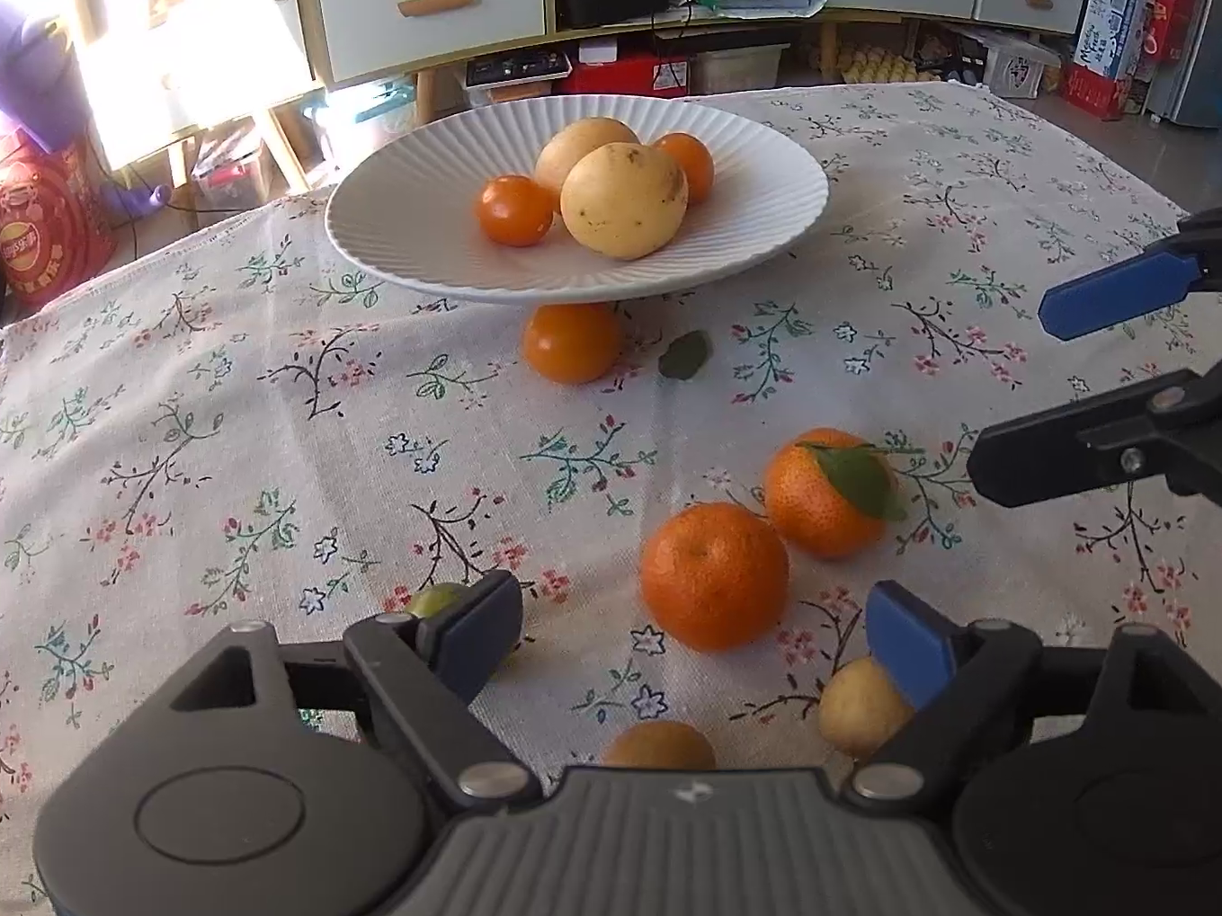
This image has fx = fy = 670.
Q1. In this image, which is closer: the mandarin @ column 715, row 564 or the green leaf @ column 680, row 362?
A1. mandarin

Q2. Is the mandarin @ column 715, row 564 more than 1.6 cm wide, edge to edge?
A2. Yes.

Q3. Compute the depth of the ribbed white plate @ column 400, row 216 in camera coordinates. I need it in cm. Number only.
A3. 25.9

